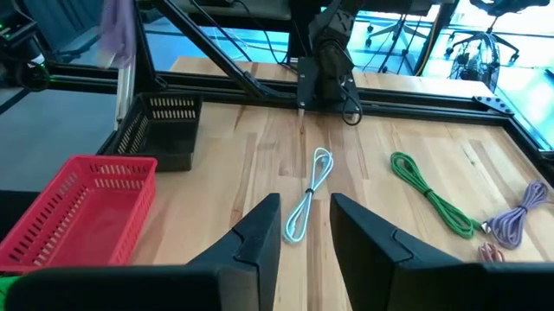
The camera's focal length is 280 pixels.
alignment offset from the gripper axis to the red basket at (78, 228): Left 10.7 inches, then down 6.1 inches.
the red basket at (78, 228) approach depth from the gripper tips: 8.0 inches.
